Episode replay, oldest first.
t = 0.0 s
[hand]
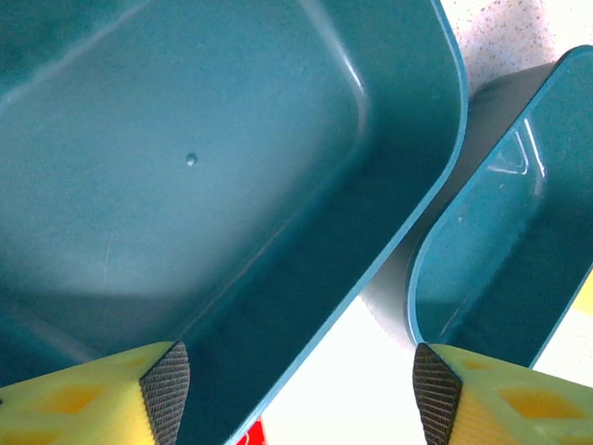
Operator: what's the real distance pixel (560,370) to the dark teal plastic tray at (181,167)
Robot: 0.503 m
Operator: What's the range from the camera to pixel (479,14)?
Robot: 0.283 m
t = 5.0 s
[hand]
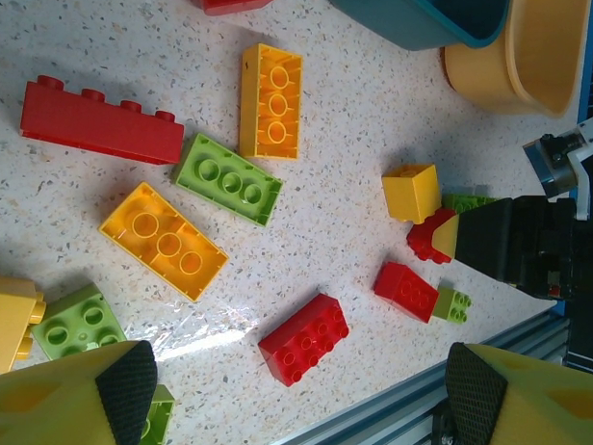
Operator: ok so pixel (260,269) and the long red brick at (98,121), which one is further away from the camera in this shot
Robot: Pixel (260,269)
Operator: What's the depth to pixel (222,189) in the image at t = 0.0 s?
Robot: 0.199 m
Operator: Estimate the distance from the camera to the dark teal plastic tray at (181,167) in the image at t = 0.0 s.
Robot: 0.187 m
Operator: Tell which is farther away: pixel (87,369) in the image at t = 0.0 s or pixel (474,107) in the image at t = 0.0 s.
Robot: Pixel (474,107) in the image at t = 0.0 s
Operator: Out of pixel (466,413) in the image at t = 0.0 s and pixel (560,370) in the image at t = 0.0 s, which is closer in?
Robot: Pixel (466,413) in the image at t = 0.0 s
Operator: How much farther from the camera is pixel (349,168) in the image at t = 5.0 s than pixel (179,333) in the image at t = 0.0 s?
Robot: 0.095 m
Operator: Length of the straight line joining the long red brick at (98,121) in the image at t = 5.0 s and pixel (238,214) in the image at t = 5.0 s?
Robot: 0.089 m
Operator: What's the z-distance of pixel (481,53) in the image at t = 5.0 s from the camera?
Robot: 0.309 m
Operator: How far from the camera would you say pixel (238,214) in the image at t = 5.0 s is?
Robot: 0.221 m
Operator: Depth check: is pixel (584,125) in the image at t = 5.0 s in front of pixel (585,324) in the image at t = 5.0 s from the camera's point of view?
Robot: Yes
